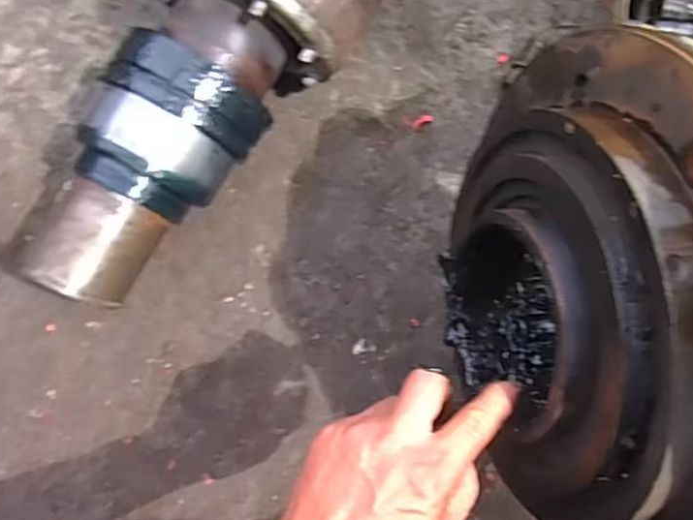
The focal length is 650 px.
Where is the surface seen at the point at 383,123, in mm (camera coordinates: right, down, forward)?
(41, -131, 633)

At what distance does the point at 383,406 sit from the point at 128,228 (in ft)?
0.839

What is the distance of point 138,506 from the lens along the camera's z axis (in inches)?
23.35

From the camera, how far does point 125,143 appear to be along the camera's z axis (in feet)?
1.706

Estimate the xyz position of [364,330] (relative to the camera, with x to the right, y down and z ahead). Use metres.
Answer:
(0.022, 0.063, 0.593)

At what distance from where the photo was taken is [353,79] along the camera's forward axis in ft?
2.111

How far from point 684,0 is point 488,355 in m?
0.403

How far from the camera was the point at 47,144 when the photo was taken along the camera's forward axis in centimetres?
66.7

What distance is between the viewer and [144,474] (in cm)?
59.7

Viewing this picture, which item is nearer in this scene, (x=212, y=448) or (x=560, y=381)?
(x=560, y=381)

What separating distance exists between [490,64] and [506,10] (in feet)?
0.214

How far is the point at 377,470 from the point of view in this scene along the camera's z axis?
1.147ft

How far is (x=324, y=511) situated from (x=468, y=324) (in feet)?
0.529

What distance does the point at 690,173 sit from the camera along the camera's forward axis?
0.967ft

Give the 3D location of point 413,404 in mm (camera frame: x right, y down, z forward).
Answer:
(40, 81, 368)

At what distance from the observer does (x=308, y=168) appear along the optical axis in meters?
0.629

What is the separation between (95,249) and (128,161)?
6.8cm

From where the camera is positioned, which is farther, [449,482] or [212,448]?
[212,448]

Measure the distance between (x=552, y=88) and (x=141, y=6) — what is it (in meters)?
0.440

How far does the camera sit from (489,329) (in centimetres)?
45.5

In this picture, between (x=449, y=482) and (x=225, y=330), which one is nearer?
(x=449, y=482)
